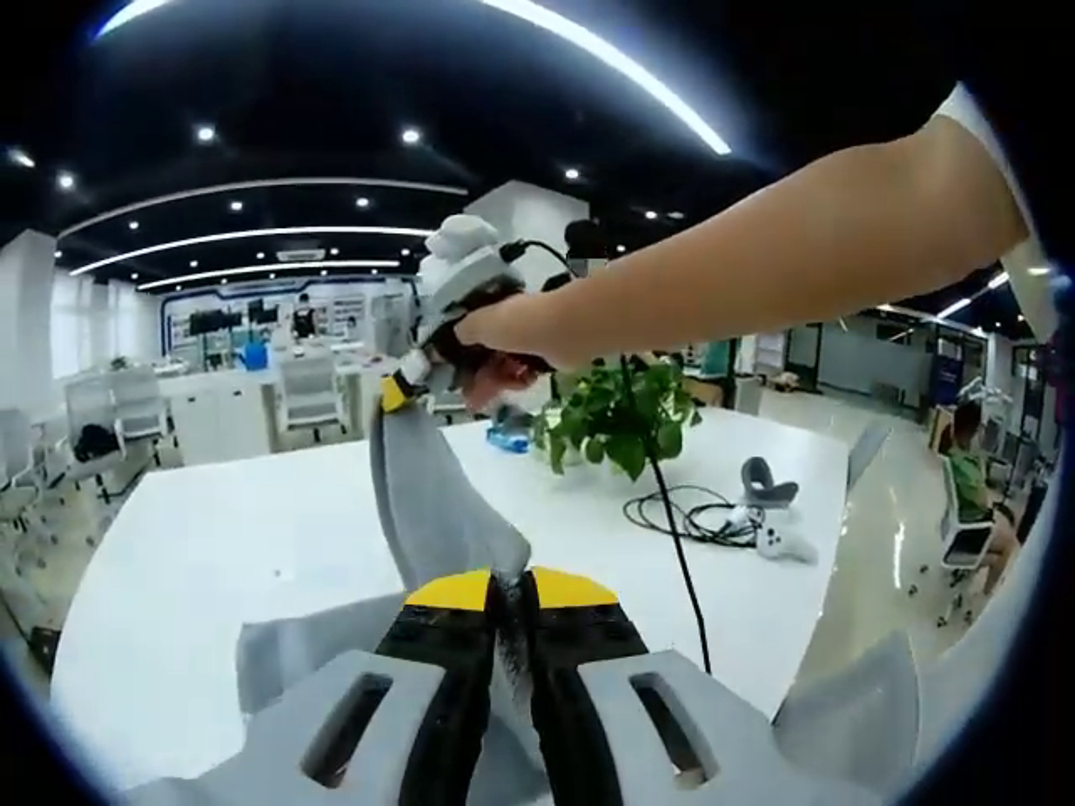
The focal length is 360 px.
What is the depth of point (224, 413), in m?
1.928
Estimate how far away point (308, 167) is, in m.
2.536
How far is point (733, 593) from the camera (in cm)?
44.0
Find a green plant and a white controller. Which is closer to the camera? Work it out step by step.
Green plant: at (598, 420), depth: about 77.6 cm
White controller: at (775, 546), depth: about 50.5 cm
Comparison: 50.5 < 77.6
Answer: white controller
